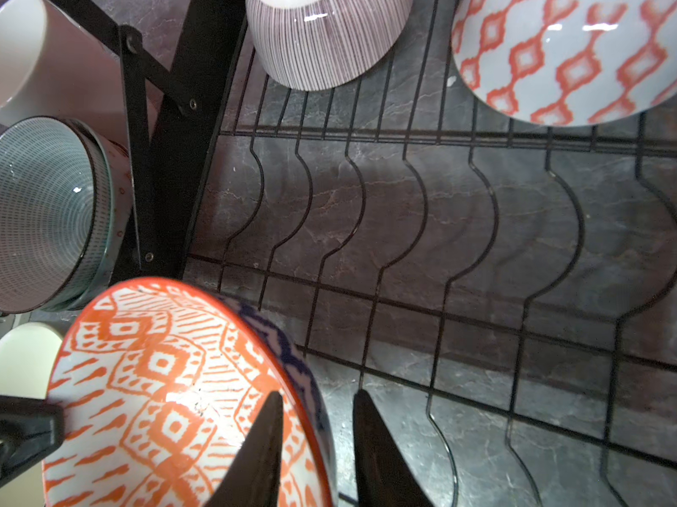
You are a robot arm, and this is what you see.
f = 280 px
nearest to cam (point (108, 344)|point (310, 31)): point (108, 344)
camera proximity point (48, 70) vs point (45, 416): point (45, 416)
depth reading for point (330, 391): 186 mm
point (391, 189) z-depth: 192 mm
